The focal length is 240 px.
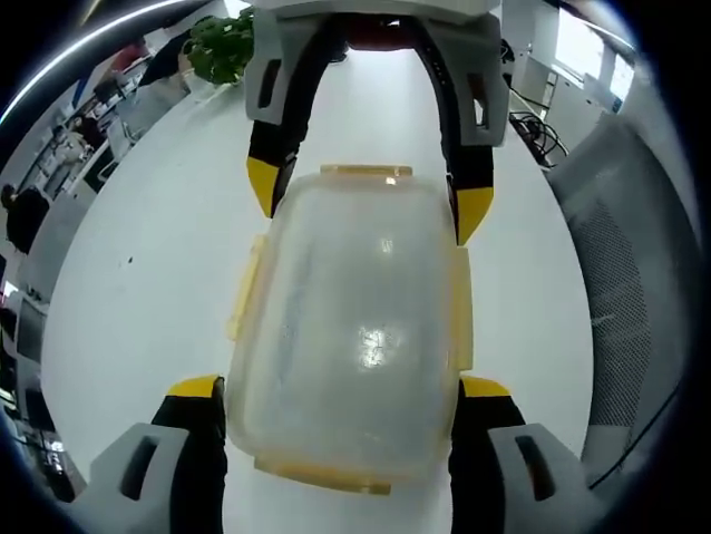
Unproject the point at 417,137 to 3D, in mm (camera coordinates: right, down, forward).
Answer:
(85, -175, 279)

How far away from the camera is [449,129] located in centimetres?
8.8

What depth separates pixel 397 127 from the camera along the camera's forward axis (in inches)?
11.57

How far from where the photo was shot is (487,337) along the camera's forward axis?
159 mm

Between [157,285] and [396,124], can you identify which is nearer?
[157,285]

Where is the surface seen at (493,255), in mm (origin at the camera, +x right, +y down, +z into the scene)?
(126, -10, 190)

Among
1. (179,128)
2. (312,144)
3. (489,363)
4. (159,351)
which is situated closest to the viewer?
(489,363)

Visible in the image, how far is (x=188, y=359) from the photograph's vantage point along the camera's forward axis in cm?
17.0

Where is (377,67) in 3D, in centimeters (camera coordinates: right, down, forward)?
(6.3, -54.0, 46.7)

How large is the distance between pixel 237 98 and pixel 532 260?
2.446ft

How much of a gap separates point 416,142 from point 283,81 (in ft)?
0.776

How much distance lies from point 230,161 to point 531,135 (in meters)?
0.683

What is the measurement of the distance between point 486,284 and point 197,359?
0.874ft

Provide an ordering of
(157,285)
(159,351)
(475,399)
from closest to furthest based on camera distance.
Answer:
(475,399) < (159,351) < (157,285)

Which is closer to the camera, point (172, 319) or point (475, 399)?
point (475, 399)

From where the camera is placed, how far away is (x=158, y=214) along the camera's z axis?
0.277m

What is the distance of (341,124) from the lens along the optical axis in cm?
31.0

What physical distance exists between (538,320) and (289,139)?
0.762 ft

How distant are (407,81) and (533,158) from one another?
0.322 m

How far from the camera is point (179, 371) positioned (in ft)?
0.539

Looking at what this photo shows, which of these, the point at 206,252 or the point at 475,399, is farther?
the point at 206,252

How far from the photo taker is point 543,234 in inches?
7.65

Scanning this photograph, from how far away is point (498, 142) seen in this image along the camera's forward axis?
8.3 centimetres
